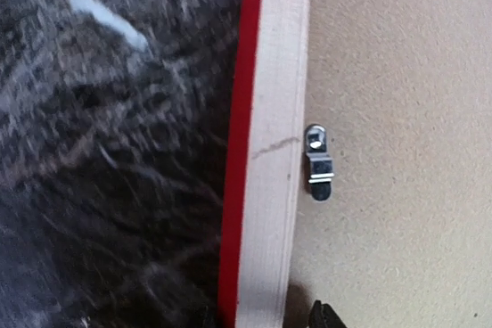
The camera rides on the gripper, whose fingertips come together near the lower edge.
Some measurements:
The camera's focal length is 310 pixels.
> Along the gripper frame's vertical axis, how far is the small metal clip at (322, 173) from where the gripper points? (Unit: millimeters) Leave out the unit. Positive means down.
-40
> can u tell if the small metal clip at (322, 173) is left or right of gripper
right
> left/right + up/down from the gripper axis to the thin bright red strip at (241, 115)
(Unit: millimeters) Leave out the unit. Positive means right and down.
(-7, -62)
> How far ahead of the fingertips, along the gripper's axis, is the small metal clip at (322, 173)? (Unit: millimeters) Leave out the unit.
30
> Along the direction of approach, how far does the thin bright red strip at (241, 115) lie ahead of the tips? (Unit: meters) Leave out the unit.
0.024
